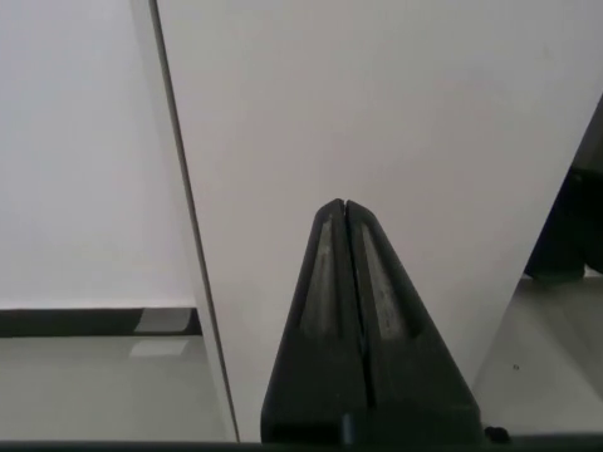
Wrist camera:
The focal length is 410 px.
Operator: What's the distance from my viewpoint to pixel [530, 191]?
Options: 15.6 inches | 10.2 inches
Robot: 15.6 inches
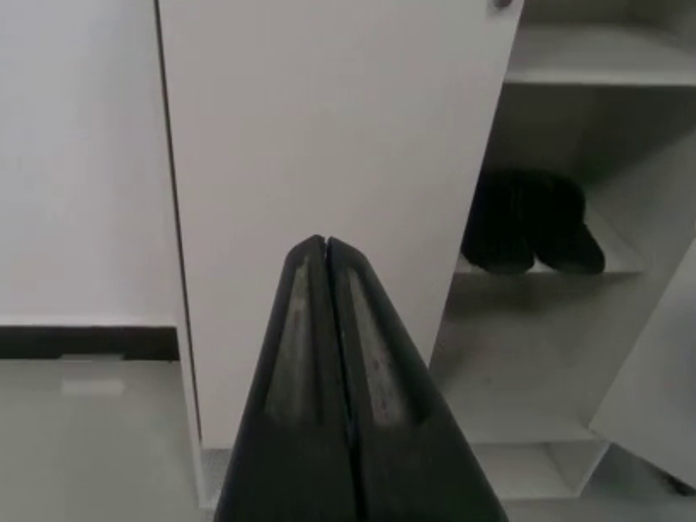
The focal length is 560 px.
Operator: What's the distance from my viewpoint to pixel [462, 192]?
Options: 12.2 inches | 22.2 inches
Robot: 22.2 inches
